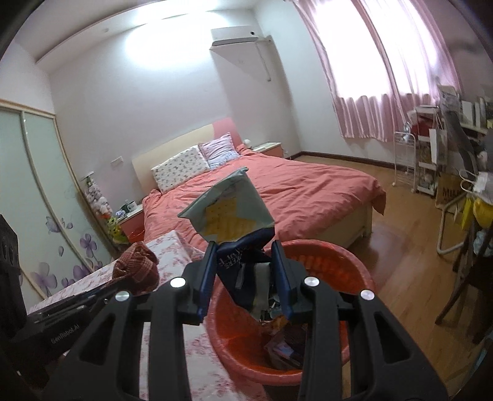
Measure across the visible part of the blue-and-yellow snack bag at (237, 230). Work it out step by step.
Real size ≈ 7.6 cm
Edges: (210, 188), (272, 284)
Size in the image = sqrt((272 - 210)^2 + (284 - 188)^2) = 114 px
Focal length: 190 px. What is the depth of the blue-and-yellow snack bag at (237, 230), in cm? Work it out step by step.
Distance from the camera = focal length * real size / size in the image = 190 * 7.6 / 114 = 12.7 cm
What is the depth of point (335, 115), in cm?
223.5
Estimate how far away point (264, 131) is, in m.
2.834
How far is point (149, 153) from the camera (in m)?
2.164
